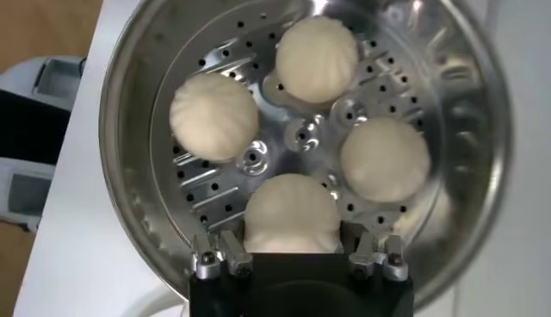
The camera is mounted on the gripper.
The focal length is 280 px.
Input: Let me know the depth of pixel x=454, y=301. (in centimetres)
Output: Somewhere near 39.9 centimetres.
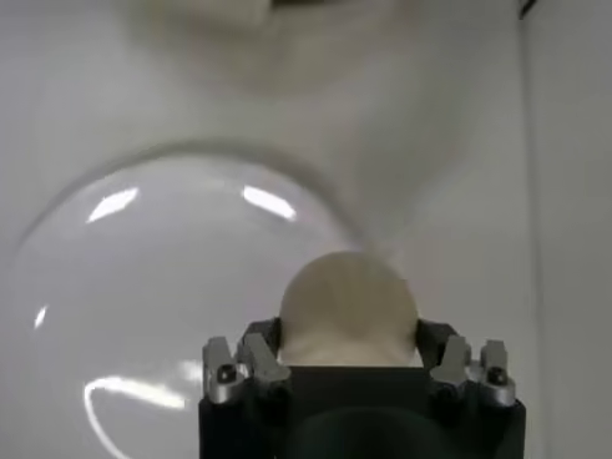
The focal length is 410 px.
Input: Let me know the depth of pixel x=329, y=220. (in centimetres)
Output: Somewhere near 36.0 centimetres.
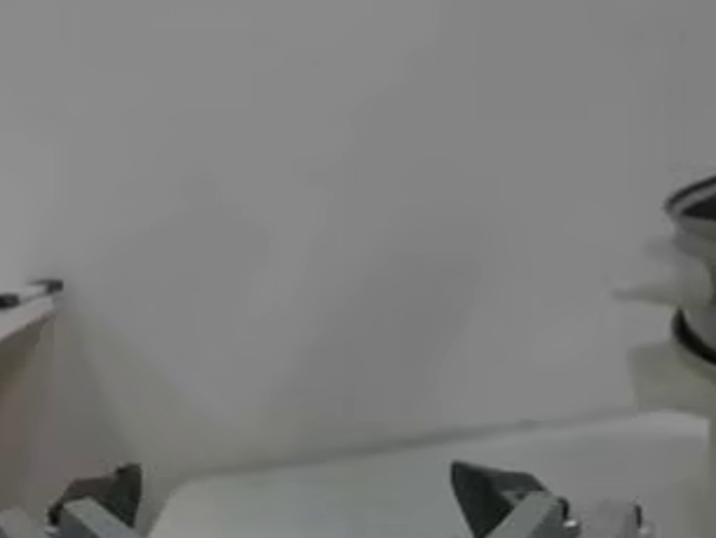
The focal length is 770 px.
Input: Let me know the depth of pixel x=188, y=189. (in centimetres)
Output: Somewhere near 70.0 centimetres.
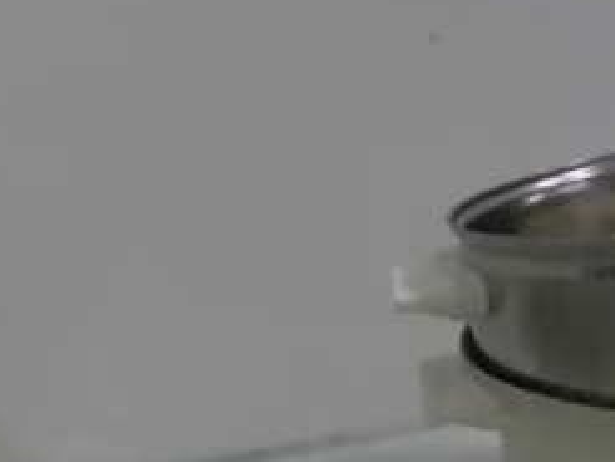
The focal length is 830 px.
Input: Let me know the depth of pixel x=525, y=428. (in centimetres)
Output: Somewhere near 41.5 centimetres.
